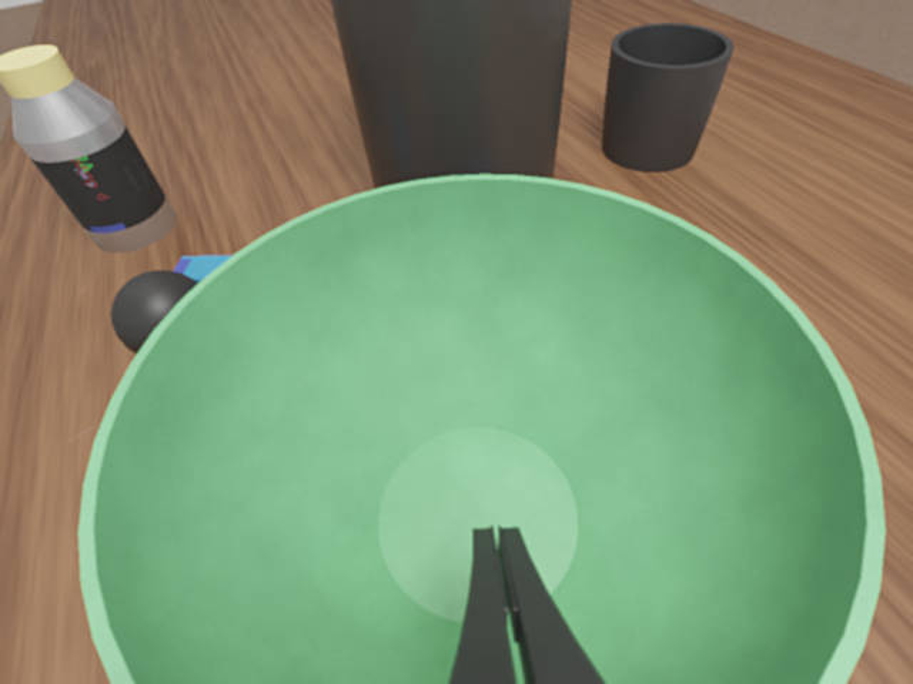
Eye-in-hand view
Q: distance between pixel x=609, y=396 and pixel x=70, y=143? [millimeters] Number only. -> 288
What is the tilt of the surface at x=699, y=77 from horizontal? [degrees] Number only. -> 89
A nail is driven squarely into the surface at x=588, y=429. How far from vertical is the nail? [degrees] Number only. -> 46
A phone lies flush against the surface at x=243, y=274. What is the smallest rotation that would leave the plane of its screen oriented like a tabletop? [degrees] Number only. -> 87
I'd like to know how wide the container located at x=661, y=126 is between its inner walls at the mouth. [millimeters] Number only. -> 60
